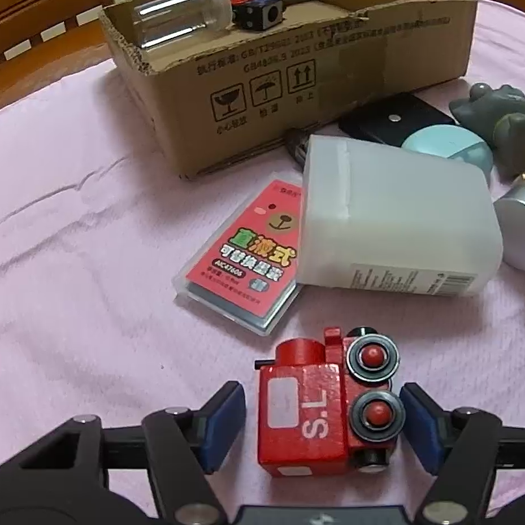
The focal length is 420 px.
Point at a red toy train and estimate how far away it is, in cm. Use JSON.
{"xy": [330, 415], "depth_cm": 12.9}
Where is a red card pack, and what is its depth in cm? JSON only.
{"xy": [242, 274], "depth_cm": 18.8}
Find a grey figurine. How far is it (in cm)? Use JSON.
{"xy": [487, 106], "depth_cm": 23.3}
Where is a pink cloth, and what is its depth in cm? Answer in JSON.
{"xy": [60, 228], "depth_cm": 22.1}
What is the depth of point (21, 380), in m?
0.165
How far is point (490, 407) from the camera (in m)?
0.160
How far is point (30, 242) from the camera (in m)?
0.216
